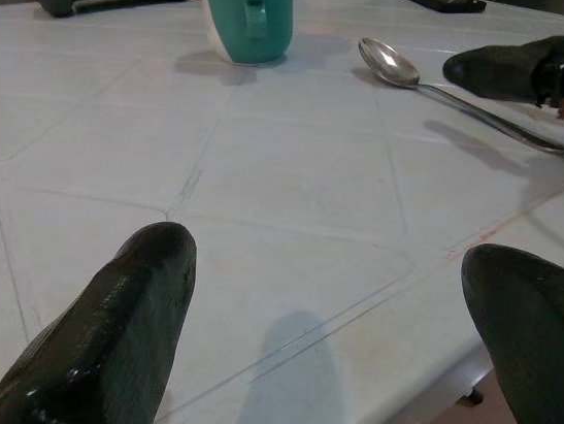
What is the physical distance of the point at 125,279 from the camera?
0.233ft

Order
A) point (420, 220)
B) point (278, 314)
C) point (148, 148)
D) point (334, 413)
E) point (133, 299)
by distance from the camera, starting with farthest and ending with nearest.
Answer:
point (148, 148) → point (420, 220) → point (278, 314) → point (334, 413) → point (133, 299)

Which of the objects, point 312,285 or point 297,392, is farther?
point 312,285

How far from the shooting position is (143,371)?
71 millimetres

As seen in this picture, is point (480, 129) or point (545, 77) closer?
point (545, 77)

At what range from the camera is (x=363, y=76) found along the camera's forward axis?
353mm

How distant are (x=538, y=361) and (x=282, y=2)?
34.1 cm

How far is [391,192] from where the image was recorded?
21.3 cm

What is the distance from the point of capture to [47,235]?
0.189 meters

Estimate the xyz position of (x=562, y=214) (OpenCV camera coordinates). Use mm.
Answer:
(137, 1, 197)

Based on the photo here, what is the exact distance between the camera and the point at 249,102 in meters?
0.309

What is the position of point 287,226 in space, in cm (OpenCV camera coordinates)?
(0.2, 0.7, 19.1)

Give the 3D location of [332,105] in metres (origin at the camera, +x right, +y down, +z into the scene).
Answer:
(0.037, -0.077, 0.304)

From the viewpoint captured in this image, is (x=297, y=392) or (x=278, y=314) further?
(x=278, y=314)

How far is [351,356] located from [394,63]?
0.879ft

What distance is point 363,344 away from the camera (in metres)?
0.140

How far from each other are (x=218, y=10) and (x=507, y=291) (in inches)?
13.08

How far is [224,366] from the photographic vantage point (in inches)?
5.25

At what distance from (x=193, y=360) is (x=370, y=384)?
5.7 centimetres

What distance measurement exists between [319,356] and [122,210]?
12.1 cm

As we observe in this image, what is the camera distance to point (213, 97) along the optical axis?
320mm

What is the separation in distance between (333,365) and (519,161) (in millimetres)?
180

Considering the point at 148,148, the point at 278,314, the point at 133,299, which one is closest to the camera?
the point at 133,299
